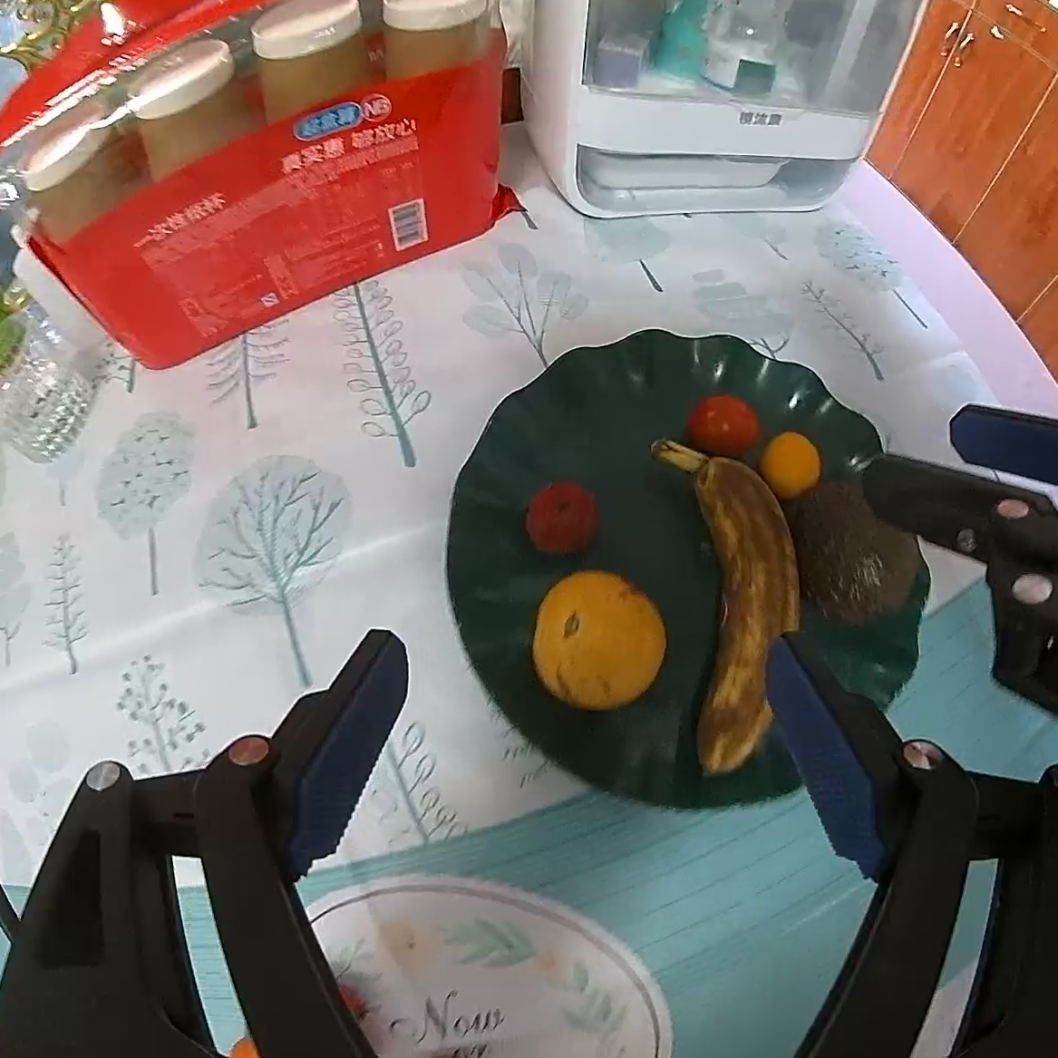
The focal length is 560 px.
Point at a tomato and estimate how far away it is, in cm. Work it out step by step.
Position in the image: (721, 425)
Endpoints: (689, 417), (759, 434)
Span in pixels = √((759 - 689)² + (434 - 417)²) = 72 px
Real span ≈ 3.8 cm
Distance = focal length · real span / span in pixels = 560 · 3.8 / 72 = 29.6 cm
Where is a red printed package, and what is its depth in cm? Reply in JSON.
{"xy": [208, 168], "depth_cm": 19.1}
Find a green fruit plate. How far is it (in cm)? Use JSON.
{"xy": [585, 422], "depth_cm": 28.4}
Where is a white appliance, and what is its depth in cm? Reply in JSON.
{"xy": [721, 33], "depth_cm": 24.9}
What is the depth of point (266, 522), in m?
0.264
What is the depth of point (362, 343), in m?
0.314
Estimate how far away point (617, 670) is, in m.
0.203
